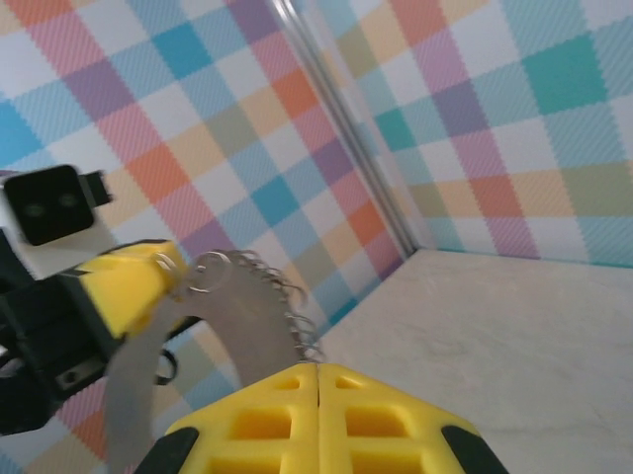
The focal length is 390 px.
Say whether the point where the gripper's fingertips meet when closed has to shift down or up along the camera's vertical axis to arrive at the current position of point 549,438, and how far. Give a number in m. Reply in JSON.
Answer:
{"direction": "down", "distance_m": 0.187}

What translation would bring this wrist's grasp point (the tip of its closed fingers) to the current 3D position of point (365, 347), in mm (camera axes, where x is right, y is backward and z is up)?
(100, -645, -172)

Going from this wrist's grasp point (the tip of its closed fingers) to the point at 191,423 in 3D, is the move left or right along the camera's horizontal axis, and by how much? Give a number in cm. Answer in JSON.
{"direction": "left", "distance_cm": 2.2}

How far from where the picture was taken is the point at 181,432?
0.206ft

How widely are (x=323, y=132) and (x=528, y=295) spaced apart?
1.787ft

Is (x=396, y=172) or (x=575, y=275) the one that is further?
(x=396, y=172)

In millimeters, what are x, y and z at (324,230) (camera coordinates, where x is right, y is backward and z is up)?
(31, -915, 18)

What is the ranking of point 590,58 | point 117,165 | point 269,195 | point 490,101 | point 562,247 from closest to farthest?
point 590,58, point 490,101, point 562,247, point 117,165, point 269,195

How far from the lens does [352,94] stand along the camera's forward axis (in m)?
0.86

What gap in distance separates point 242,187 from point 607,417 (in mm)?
686

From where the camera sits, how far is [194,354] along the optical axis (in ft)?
2.58

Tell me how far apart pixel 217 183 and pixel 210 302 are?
0.62 meters

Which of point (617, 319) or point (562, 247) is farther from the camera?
point (562, 247)

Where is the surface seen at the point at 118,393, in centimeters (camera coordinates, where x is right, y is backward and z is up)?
(-9.0, -18.0, -7.3)

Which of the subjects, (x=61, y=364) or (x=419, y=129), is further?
(x=419, y=129)

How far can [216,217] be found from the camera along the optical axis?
2.616 feet

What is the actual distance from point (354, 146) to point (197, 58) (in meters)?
0.39

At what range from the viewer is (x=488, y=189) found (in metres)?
0.72

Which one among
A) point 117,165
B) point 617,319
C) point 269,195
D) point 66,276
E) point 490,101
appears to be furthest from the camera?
point 269,195

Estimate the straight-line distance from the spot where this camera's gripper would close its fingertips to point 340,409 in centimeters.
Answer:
2.3

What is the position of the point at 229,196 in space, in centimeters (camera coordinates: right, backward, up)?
(-17.0, -80.9, 8.8)

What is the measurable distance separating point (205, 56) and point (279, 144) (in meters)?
0.23

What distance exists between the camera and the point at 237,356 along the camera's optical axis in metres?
0.22

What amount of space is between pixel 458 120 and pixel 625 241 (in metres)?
0.32

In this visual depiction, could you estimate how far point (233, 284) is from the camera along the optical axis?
0.707 feet

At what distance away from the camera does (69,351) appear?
219mm

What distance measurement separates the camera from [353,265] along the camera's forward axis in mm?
956
